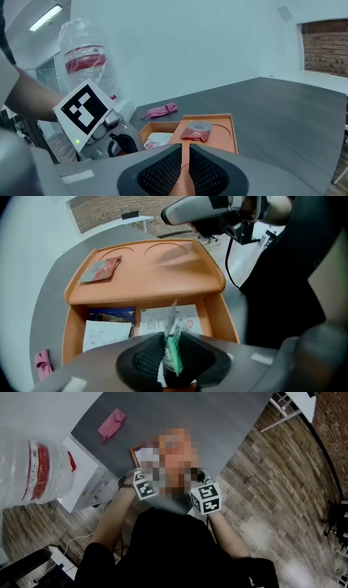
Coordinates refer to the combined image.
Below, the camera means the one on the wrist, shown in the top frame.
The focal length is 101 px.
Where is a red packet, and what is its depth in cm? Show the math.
Location: (196, 131)
Opposite edges: (185, 129), (210, 132)
Size in the image = √((210 − 185)² + (132 − 129)²) = 25 px
Real size ≈ 5.7 cm
Depth = focal length × real size / size in the image = 101 × 5.7 / 25 = 23.0 cm
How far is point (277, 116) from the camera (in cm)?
29.1
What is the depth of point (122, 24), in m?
0.520
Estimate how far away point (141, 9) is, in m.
0.523
